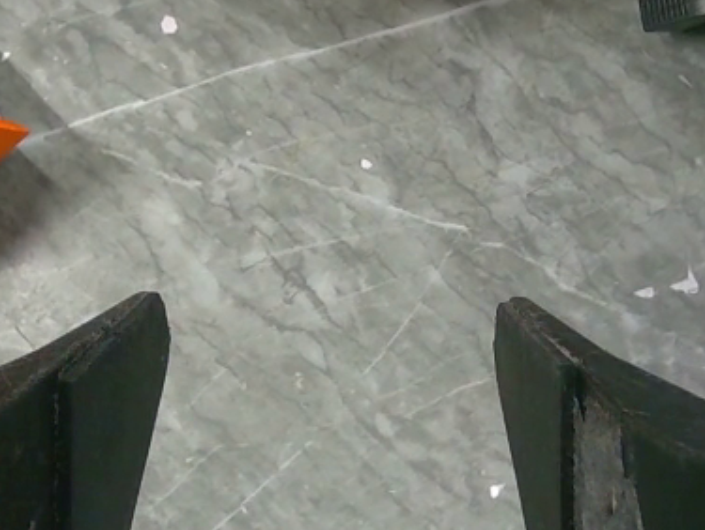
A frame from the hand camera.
Query: Depth of point (87, 155) from the viewer? I need it in centimeters. Roughly is fine.
Result: 29 cm
Query: Depth of point (491, 96) from the viewer? I need it in centimeters. Roughly is fine.
Result: 29 cm
Query: Depth of point (440, 525) from the viewer? I need it in centimeters. Roughly is fine.
Result: 29 cm
Query: Depth of point (202, 421) from the viewer? I need it in centimeters. Roughly is fine.
Result: 29 cm
Query: Depth of point (170, 55) from the viewer? I need it in centimeters. Roughly is fine.
Result: 29 cm
